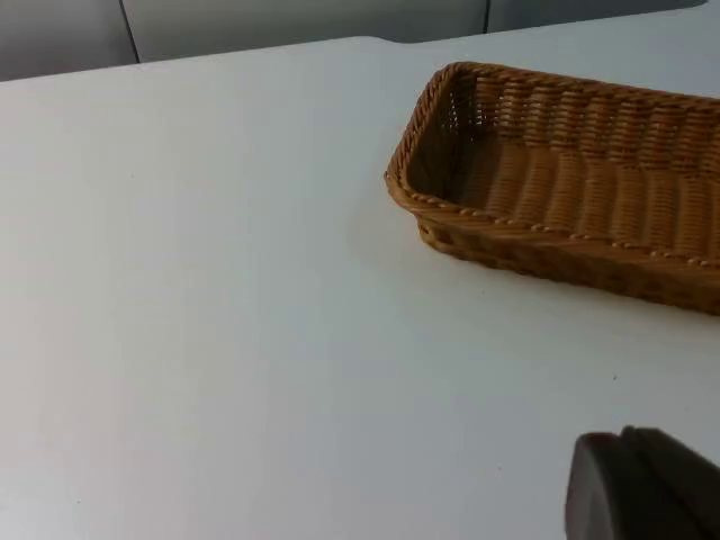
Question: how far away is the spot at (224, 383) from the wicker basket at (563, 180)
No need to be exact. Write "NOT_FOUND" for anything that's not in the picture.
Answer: approx. 13 inches

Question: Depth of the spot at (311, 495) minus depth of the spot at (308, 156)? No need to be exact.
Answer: approx. -8 inches

